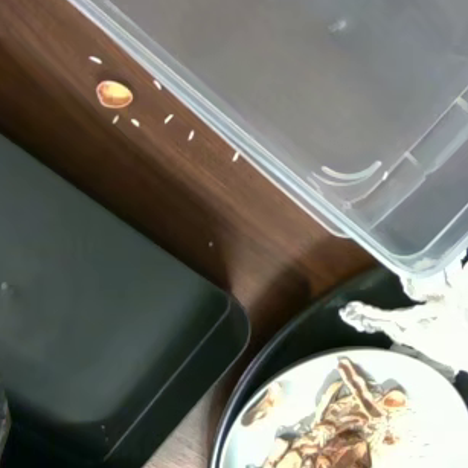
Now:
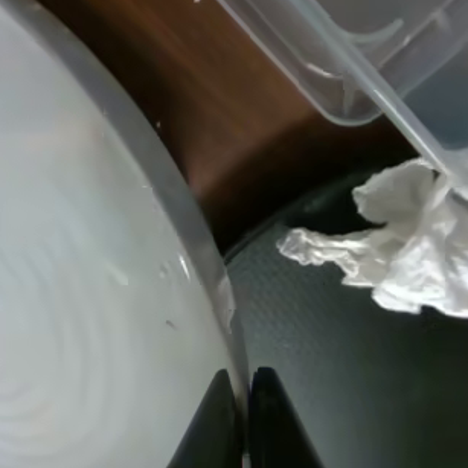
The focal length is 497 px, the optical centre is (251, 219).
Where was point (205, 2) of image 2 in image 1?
[239, 160]
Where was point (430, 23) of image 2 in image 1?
[403, 160]
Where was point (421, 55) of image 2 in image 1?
[399, 183]
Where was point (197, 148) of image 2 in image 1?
[241, 260]
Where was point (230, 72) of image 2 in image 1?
[260, 204]
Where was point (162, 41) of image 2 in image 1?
[212, 188]
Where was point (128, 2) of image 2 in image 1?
[189, 164]
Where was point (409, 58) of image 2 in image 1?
[390, 186]
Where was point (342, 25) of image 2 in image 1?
[337, 167]
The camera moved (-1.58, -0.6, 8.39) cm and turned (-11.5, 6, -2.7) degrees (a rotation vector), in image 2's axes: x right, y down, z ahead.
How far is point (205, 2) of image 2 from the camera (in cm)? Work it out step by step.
Same point in image 1: (239, 160)
Lens distortion: small
Corrected for the turn = (239, 160) rotated by (11.5, -6, 2.7) degrees = (190, 52)
Shift in y = 52 - 2 = 50 px
Pixels from centre = 52 - 219 = -167 px
Depth = (focal length × move down - pixels from centre × move ahead) / shift = (497 × (-0.6) - (-167) × 8.39) / 50 = (-298.2 - (-1401.13)) / 50 = 1102.93 / 50 = 22.1 cm
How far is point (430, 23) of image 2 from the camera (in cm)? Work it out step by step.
Same point in image 1: (403, 160)
Lens distortion: small
Corrected for the turn = (403, 160) rotated by (11.5, -6, 2.7) degrees = (358, 64)
Shift in x = 358 - 430 = -72 px
Pixels from centre = 358 - 251 = 107 px
Depth = (focal length × move right - pixels from centre × move ahead) / shift = (497 × (-1.58) - 107 × 8.39) / (-72) = (-785.26 - 897.73) / (-72) = -1682.99 / (-72) = 23.4 cm
